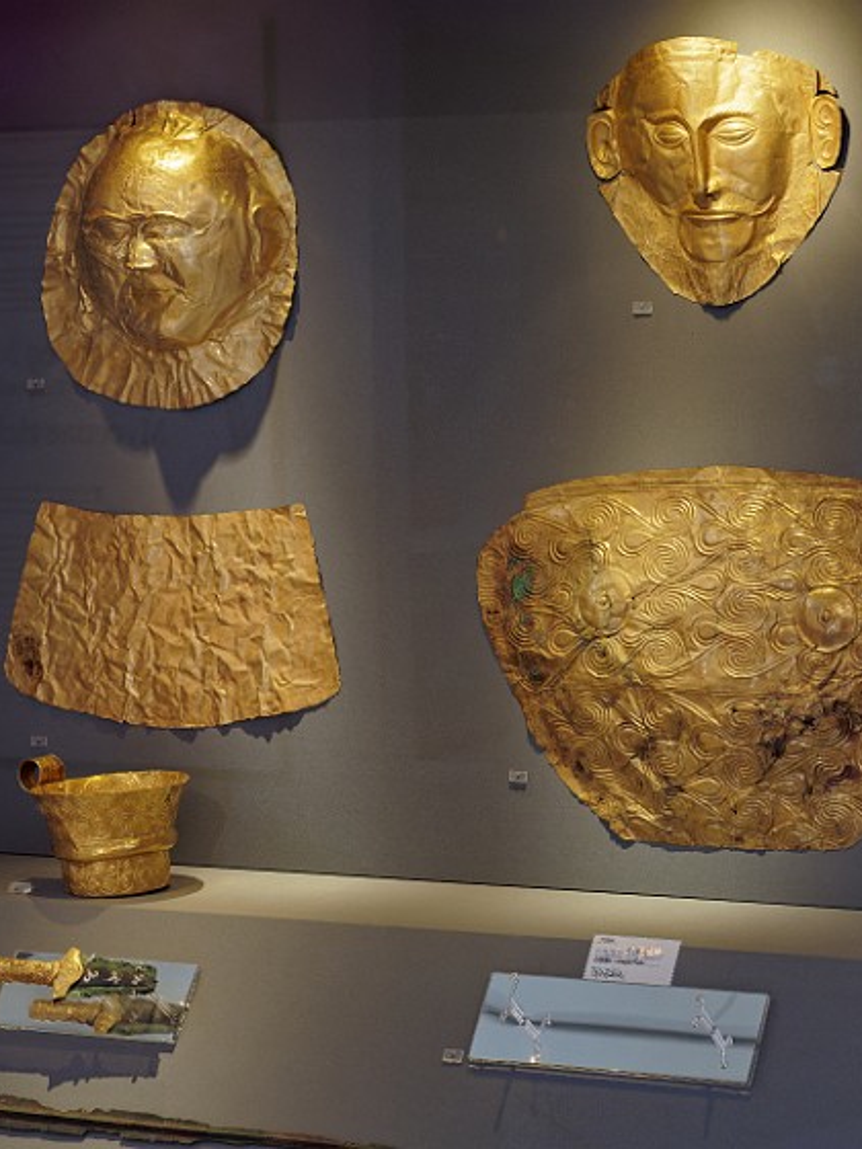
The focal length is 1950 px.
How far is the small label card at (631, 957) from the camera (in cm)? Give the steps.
Opposite edges: (586, 956), (676, 963)
Actual size ≈ 16.5 cm
Size in the image = sqrt((676 - 586)^2 + (963 - 956)^2) = 90 px
Depth = focal length * actual size / size in the image = 1950 * 16.5 / 90 = 357.5 cm
